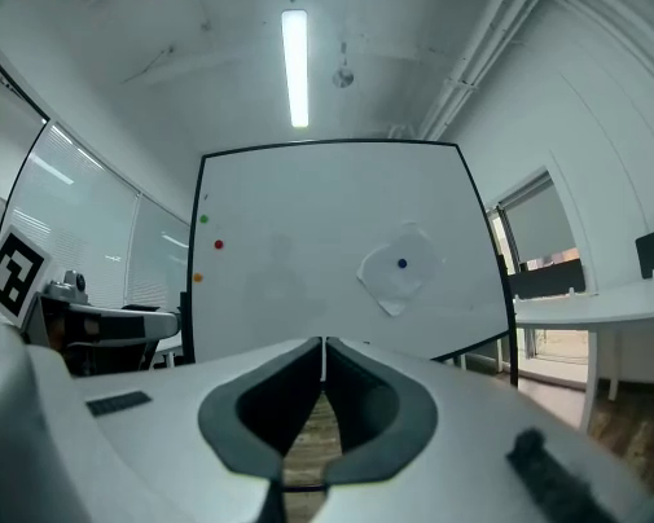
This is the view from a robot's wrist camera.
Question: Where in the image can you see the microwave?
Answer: not in the image

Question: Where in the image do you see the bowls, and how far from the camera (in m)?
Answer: not in view

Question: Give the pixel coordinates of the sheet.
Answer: 399,267

